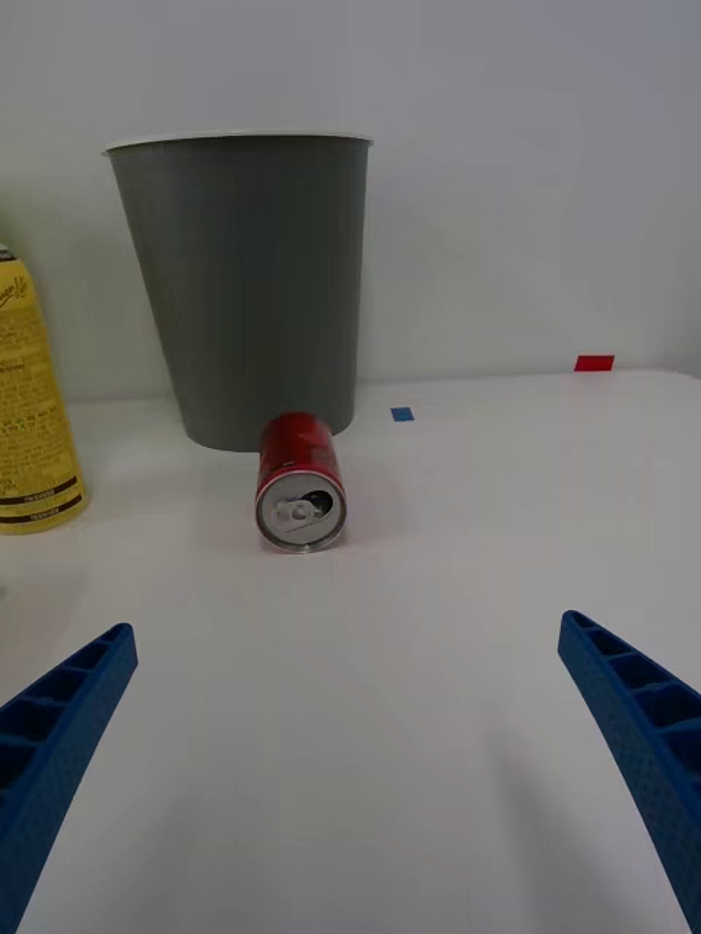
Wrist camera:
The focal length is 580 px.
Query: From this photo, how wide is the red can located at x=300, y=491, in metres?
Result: Approx. 0.046 metres
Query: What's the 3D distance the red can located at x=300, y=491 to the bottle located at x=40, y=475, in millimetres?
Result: Approx. 168 millimetres
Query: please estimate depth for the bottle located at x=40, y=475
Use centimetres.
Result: Approx. 35.4 centimetres
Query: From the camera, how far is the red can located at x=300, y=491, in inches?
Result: Approx. 12.7 inches
